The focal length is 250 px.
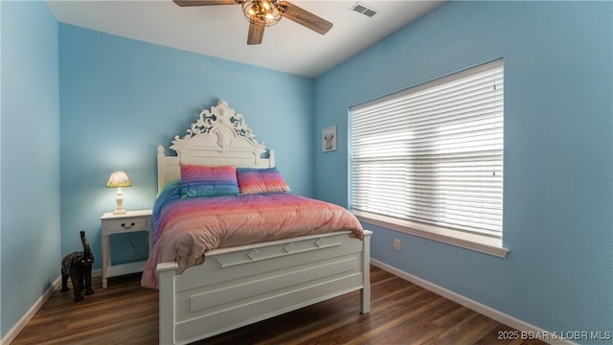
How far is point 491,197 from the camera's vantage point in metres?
1.95

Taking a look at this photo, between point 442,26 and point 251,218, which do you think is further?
point 442,26

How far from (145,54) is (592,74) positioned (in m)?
3.96

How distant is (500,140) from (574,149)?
43 centimetres

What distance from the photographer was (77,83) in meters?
2.60

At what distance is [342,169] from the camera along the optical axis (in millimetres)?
3537

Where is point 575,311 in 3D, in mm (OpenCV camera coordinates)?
(1647, 854, 1506)

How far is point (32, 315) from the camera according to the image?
187 centimetres

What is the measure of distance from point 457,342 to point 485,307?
20.1 inches

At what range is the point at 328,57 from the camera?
10.9ft

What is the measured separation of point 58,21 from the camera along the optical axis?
2523mm

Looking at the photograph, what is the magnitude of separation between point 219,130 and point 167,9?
1384 millimetres

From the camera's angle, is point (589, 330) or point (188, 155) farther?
point (188, 155)

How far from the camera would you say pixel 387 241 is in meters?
2.77

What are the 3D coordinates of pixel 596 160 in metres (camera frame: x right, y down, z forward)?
(1.69, -0.07, 1.43)

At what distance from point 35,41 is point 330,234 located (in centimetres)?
292

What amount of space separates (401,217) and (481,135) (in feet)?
3.72

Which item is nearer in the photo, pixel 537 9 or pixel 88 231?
pixel 537 9

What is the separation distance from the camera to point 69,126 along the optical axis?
101 inches

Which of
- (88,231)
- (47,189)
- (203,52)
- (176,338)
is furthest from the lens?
(203,52)

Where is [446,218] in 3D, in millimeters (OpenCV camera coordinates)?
(1311, 434, 2295)

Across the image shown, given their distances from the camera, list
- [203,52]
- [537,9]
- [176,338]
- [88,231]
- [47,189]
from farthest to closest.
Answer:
1. [203,52]
2. [88,231]
3. [47,189]
4. [537,9]
5. [176,338]

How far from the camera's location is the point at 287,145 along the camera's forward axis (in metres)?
3.90
